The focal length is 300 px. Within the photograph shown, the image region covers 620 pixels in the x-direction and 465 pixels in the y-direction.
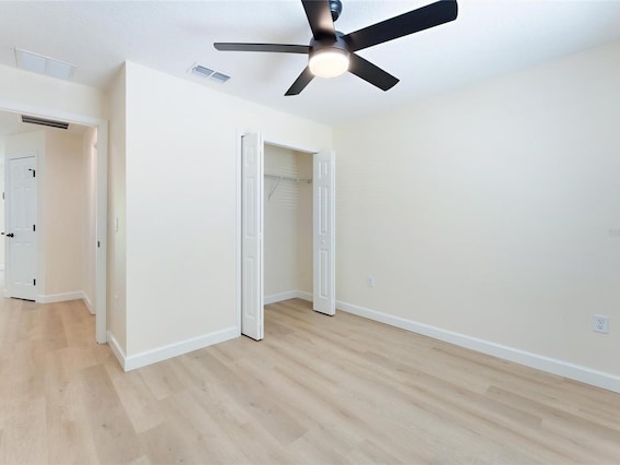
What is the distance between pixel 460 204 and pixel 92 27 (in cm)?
328

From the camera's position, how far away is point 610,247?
2.32 metres

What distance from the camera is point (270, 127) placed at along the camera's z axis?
3.46m

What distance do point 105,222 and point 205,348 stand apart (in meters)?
1.56

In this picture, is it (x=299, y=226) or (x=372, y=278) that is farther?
(x=299, y=226)

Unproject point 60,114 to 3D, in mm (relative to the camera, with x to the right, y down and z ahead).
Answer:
(-2200, -1043, 2591)

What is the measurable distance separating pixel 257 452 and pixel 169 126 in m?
2.52

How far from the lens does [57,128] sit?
404cm

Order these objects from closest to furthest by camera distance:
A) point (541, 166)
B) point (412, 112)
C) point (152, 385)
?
point (152, 385) < point (541, 166) < point (412, 112)

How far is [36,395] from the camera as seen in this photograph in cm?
201

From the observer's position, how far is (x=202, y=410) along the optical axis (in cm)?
192

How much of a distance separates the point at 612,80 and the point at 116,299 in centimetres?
431

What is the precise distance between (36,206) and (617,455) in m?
6.46

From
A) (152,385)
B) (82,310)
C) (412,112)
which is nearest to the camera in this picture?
(152,385)

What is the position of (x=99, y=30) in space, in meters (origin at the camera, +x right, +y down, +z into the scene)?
(-1.41, -1.35, 1.97)

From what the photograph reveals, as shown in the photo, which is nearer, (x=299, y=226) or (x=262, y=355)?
(x=262, y=355)

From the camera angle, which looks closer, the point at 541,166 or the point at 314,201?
the point at 541,166

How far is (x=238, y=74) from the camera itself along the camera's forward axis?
104 inches

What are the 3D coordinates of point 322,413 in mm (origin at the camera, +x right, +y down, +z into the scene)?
(76, 1146, 1935)

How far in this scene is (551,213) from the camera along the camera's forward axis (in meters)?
2.54

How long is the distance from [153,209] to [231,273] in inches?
38.9

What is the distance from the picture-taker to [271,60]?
240 cm

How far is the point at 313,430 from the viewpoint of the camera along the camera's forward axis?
1.78 m
